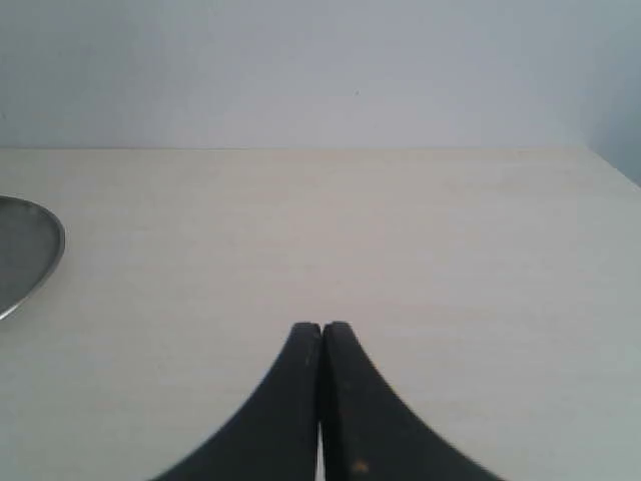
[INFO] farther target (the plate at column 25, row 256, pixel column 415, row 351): the plate at column 25, row 256
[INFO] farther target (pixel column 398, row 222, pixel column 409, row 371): pixel column 398, row 222
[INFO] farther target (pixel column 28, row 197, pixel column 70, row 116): pixel column 70, row 116
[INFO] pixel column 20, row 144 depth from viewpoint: 65.0 centimetres
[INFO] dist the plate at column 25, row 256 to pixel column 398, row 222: 34.9 centimetres
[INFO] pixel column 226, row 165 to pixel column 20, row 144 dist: 27.7 centimetres
